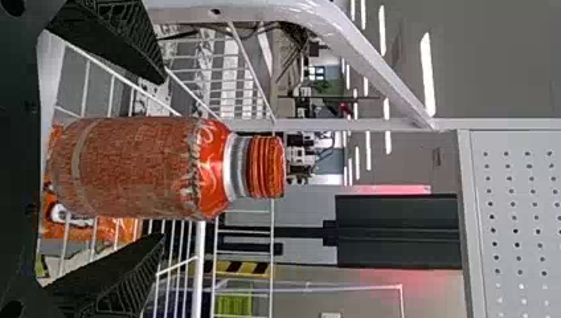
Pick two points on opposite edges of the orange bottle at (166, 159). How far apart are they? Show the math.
Actual span ~ 5.5 cm
Endpoints: (165, 216), (168, 118)
Apparent span = sqrt((168 - 165)**2 + (216 - 118)**2) = 98 px
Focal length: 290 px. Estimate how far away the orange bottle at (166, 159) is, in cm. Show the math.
Distance from the camera = focal length * actual span / apparent span = 290 * 5.5 / 98 = 16.3 cm
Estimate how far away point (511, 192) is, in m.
0.356
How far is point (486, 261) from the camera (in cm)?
34.4
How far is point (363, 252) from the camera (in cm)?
127.4
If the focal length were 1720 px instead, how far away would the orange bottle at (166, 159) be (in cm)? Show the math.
Distance from the camera = focal length * actual span / apparent span = 1720 * 5.5 / 98 = 96.5 cm
